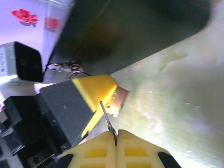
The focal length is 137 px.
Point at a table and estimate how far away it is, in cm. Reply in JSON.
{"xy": [175, 105], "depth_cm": 11.2}
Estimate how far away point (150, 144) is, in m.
0.070
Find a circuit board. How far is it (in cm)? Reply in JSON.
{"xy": [118, 99], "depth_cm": 13.6}
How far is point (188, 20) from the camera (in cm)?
8.4
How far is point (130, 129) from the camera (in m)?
0.157
